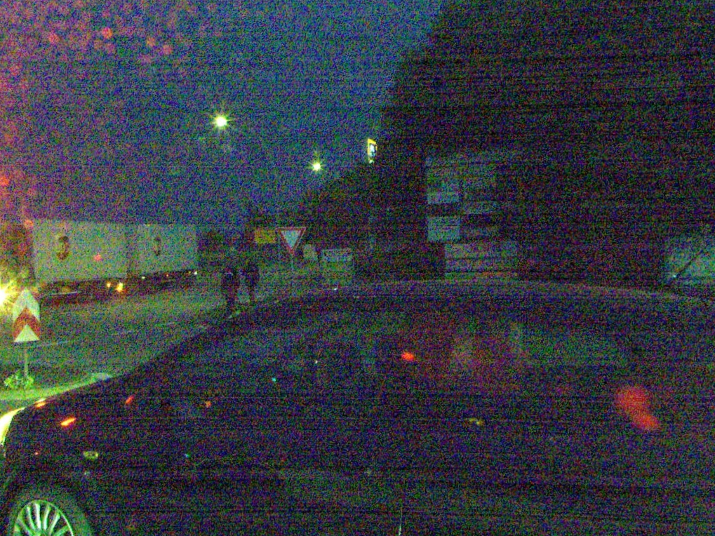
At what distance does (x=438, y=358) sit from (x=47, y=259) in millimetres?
30869

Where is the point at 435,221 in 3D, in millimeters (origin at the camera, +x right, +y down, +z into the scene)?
(2772, -1659, 26462)

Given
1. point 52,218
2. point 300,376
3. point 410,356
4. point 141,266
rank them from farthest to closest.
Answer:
point 141,266, point 52,218, point 300,376, point 410,356

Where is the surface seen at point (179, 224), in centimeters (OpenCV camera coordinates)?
(-1130, -272, 4283)

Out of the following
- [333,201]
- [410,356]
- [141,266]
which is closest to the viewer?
[410,356]

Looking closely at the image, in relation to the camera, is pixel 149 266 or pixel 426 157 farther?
pixel 149 266

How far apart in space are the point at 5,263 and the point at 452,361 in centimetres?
2923

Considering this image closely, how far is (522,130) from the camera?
26.0 m

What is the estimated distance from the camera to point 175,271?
4352 centimetres

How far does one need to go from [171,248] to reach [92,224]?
27.3 feet

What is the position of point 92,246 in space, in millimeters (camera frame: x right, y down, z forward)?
(-13342, -1063, 33143)

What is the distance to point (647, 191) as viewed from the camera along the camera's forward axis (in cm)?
2016

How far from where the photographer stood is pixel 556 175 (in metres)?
21.4

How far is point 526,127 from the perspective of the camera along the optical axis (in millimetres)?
23972

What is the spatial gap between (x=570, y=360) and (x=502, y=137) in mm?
25253

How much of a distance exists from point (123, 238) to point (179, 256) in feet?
21.9

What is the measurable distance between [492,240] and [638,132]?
18.1 feet

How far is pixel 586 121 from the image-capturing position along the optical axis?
2088 centimetres

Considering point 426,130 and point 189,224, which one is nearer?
point 426,130

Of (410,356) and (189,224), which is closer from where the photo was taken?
(410,356)

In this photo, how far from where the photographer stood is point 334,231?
5631 centimetres

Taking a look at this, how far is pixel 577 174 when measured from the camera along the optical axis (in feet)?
76.2

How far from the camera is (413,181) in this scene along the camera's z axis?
2743cm
